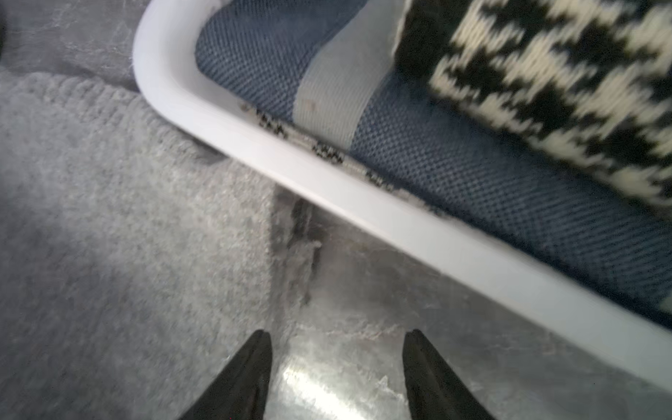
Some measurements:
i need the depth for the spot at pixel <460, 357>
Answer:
approximately 16.2 cm
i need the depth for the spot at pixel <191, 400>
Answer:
approximately 17.0 cm
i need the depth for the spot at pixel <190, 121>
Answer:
approximately 9.4 cm
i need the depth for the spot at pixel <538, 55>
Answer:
approximately 8.3 cm
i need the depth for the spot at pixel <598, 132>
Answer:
approximately 8.8 cm
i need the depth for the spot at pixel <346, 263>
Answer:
approximately 17.9 cm
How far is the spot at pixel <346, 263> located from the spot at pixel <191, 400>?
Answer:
approximately 14.1 cm
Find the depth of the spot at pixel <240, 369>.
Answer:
approximately 7.0 cm
